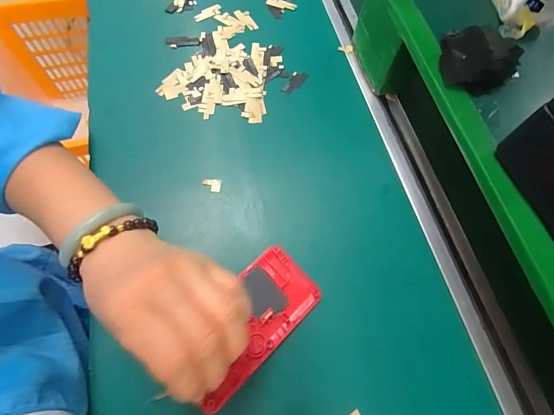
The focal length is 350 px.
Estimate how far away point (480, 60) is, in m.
0.278
